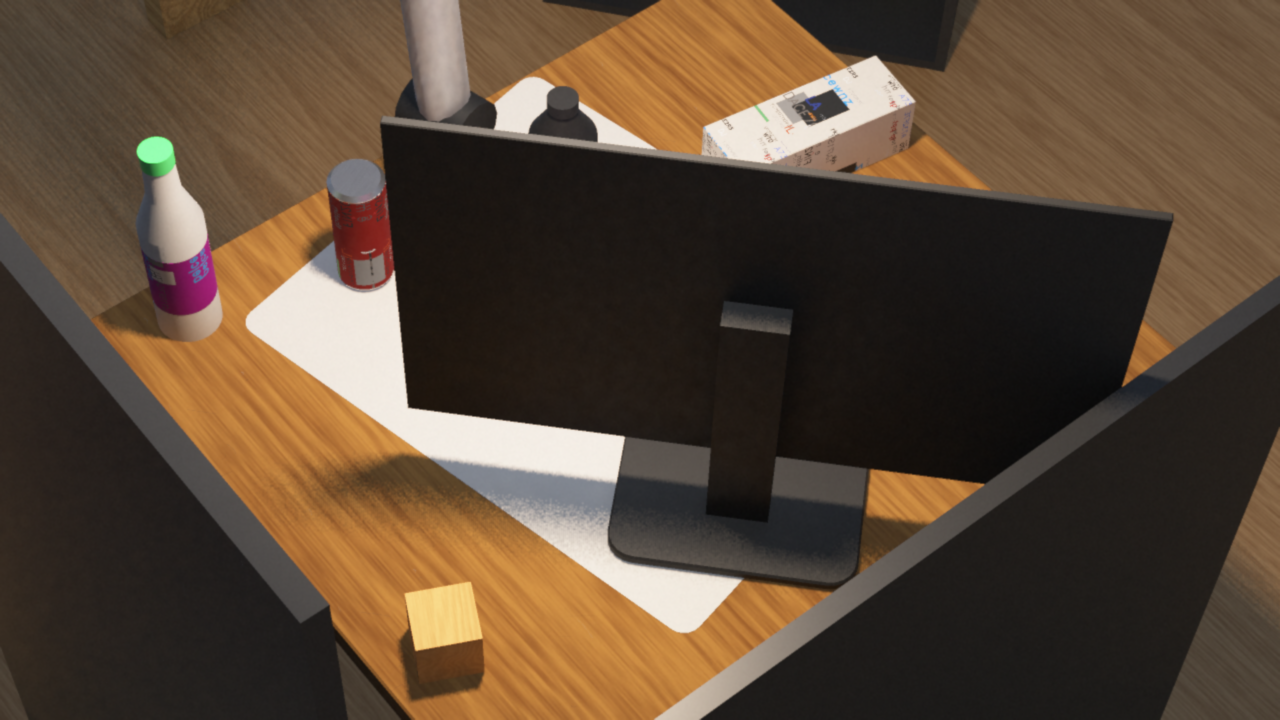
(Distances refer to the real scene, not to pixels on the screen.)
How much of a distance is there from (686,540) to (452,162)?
445mm

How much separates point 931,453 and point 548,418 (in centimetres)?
32.9

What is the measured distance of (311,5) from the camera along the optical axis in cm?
362.7

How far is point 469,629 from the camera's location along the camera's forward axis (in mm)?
1954

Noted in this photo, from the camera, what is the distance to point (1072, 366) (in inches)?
74.19

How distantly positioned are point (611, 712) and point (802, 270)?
0.414 metres

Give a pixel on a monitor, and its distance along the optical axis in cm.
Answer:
[753,328], 186.5 cm

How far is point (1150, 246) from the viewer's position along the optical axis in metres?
1.758

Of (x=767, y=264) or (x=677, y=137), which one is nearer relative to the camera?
(x=767, y=264)

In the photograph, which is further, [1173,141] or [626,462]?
[1173,141]

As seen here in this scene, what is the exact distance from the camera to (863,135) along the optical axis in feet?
7.547

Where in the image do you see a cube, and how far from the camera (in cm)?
[445, 632], 195.2 cm

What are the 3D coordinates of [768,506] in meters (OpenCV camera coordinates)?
(0.111, 0.127, 2.057)

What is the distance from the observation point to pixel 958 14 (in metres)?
3.644

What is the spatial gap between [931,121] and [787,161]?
1287 millimetres

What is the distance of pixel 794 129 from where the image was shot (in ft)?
7.474

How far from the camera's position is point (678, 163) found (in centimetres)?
176.2

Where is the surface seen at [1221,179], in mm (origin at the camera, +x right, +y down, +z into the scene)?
(845, -262, 3452)
